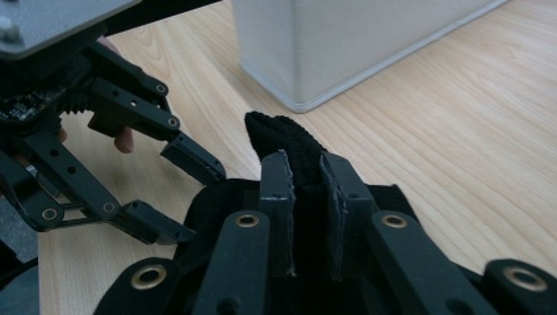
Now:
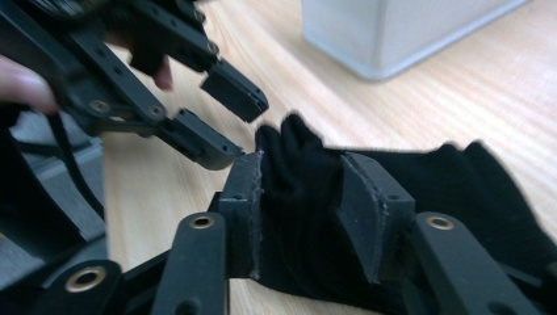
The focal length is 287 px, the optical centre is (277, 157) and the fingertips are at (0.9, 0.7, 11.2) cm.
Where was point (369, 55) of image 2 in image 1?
[292, 91]
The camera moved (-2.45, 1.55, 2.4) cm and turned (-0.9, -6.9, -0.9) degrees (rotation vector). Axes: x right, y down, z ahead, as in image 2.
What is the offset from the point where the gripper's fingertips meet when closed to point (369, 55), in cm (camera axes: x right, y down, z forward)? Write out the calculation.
Match in image 1: (292, 91)
Lens distortion: small
With the camera's turn undone = (292, 91) rotated by (0.9, 6.9, 0.9) degrees = (328, 86)
Shift in x = 328 - 369 = -41 px
Pixels from centre = 328 - 277 = 51 px
Depth = (focal length · move right - pixels from centre · move ahead) / shift = (287 · (-2.45) - 51 · 2.4) / (-41) = (-703.15 - 122.4) / (-41) = -825.55 / (-41) = 20.1 cm
Right of the camera = (x - centre x) · depth / focal length = (369 - 277) · 20.1 / 287 = 6.4 cm
Down from the camera = (y - centre y) · depth / focal length = (55 - 157) · 20.1 / 287 = -7.1 cm
From the fingertips = (right, down, depth) - fingertips = (6.4, -7.1, 20.1) - (0.9, 0.7, 11.2) = (5.5, -7.8, 8.9) cm
If I closed now, would that point be between the fingertips? no
